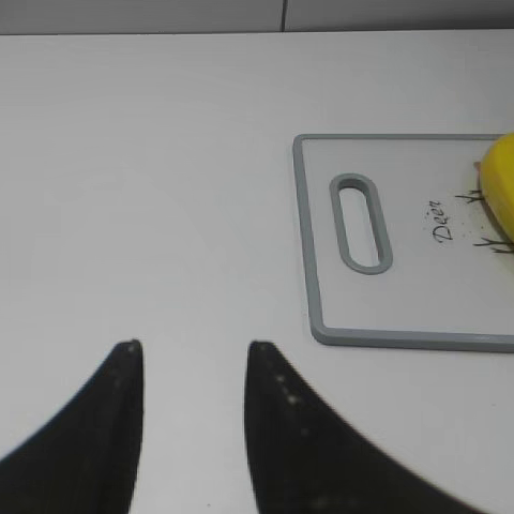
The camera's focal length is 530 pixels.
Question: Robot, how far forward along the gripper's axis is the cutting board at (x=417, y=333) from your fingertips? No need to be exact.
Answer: Looks like 22 centimeters.

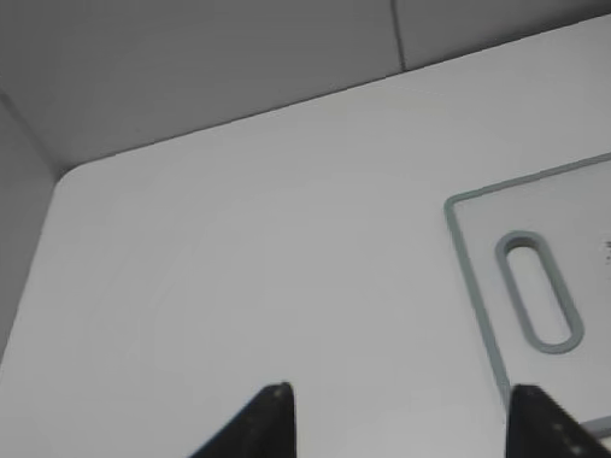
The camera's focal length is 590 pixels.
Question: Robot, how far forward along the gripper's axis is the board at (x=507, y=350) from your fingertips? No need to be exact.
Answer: Looks like 26 centimeters.

